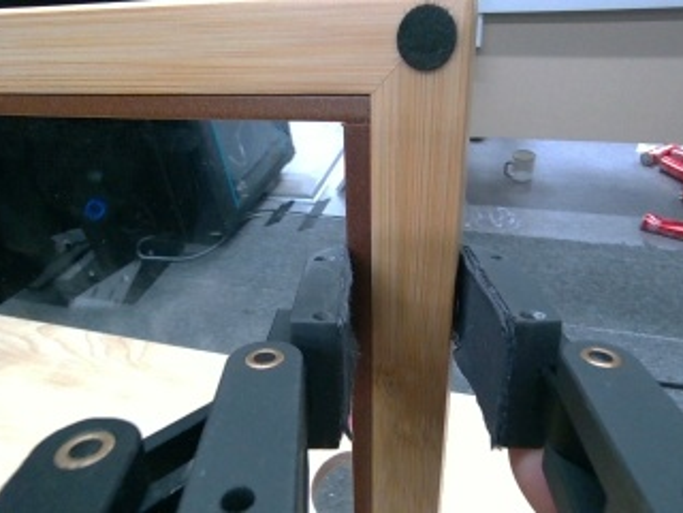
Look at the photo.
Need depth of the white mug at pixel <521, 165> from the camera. Maybe 1791 millimeters.
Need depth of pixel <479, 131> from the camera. Maybe 1437 millimeters.
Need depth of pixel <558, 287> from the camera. Maybe 1330 millimeters.
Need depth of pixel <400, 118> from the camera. Maybe 90 millimeters.
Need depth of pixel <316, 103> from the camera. Maybe 93 millimeters.
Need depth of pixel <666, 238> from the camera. Maybe 1434 millimeters.
